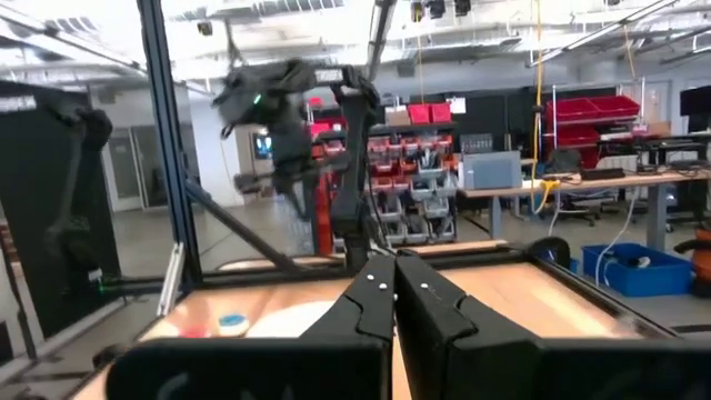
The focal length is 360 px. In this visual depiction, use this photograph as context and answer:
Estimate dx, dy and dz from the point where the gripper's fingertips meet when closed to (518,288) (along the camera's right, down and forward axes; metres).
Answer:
(0.273, 0.133, 0.520)

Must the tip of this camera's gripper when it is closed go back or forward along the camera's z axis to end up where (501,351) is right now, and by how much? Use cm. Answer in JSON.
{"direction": "back", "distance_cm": 6.6}

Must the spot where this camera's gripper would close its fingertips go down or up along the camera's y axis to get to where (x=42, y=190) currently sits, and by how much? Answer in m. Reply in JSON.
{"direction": "up", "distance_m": 0.088}

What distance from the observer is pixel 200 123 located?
4345 millimetres

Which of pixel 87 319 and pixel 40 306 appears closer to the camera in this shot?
pixel 40 306

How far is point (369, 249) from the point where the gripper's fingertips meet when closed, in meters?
0.656

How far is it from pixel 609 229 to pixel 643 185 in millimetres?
1330

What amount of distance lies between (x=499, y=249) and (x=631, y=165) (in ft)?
7.793

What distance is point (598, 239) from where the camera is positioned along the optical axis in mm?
3030

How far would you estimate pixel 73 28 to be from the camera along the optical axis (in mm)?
3557

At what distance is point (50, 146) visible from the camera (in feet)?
7.380

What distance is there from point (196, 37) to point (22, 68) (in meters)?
2.097

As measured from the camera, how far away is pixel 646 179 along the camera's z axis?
2152 mm

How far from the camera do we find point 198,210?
761mm

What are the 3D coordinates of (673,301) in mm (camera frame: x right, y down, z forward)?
(1792, 564, 2013)

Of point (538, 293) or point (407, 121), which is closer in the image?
point (538, 293)

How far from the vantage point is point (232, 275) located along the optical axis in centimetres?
78.7

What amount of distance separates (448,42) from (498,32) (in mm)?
618

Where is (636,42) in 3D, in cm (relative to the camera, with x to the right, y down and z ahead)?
(352.8, -201.0, 449.9)

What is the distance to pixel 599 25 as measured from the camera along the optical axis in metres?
4.340

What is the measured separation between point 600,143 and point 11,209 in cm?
437.4

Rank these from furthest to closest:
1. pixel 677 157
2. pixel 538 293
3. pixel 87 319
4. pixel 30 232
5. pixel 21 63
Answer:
pixel 21 63 → pixel 677 157 → pixel 87 319 → pixel 30 232 → pixel 538 293

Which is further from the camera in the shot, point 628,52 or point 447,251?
point 628,52

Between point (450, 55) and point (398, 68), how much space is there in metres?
0.685

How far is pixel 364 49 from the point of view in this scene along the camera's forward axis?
4.495m

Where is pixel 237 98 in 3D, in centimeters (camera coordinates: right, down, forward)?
(-17.0, -14.7, 51.0)

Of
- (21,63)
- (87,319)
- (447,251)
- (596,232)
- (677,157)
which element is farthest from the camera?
(21,63)
